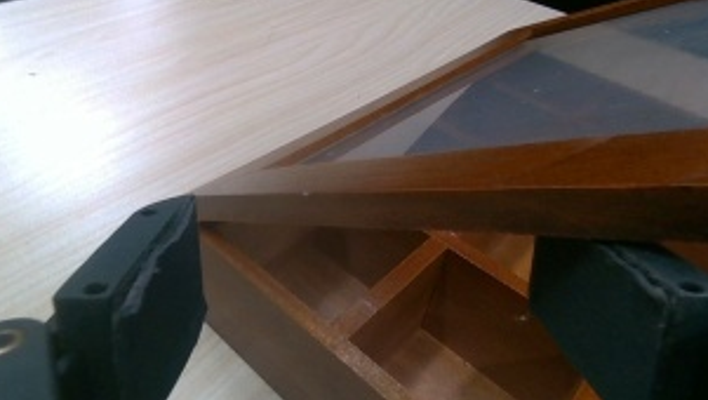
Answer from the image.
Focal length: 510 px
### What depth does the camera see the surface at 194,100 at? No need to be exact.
34 centimetres

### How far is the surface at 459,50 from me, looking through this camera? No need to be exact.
45 centimetres

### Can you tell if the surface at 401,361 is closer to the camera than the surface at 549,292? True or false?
false

